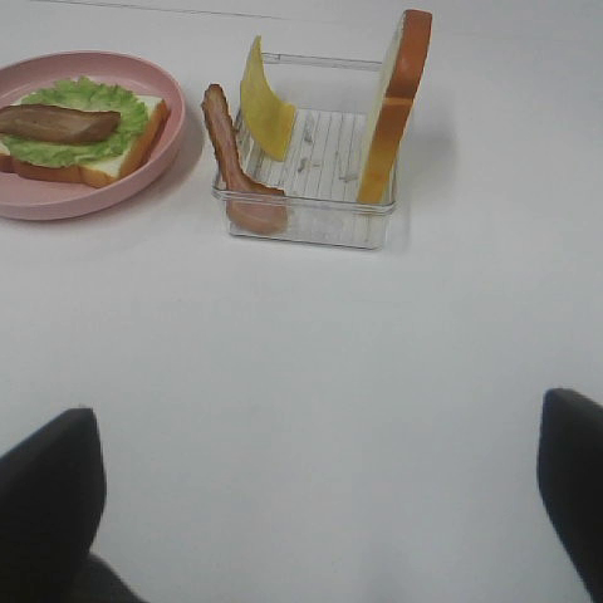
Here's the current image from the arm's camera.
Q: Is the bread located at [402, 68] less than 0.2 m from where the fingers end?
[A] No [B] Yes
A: [A]
